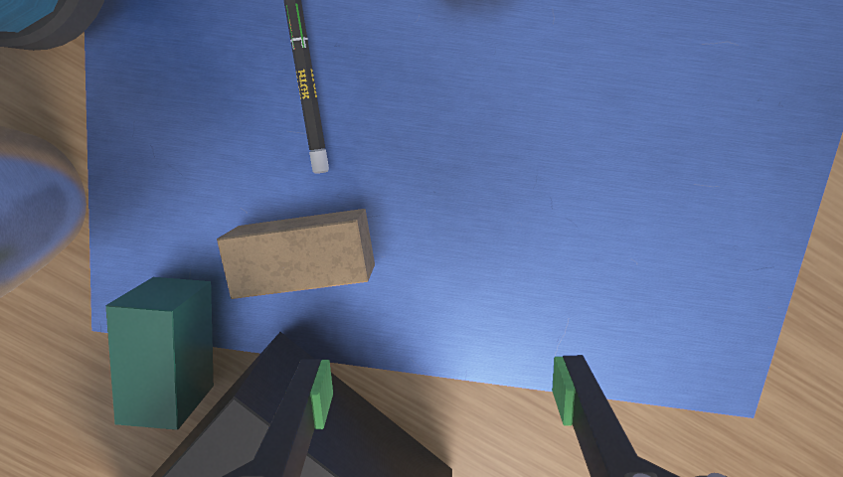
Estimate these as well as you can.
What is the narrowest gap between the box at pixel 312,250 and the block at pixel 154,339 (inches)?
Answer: 0.9
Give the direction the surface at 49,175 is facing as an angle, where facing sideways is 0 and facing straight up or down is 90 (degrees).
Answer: 11
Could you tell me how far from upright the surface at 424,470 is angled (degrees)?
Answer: 0
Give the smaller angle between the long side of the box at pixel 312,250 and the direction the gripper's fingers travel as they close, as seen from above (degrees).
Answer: 6
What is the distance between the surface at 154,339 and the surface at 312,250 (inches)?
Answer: 3.4
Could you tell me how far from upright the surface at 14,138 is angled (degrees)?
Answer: 11
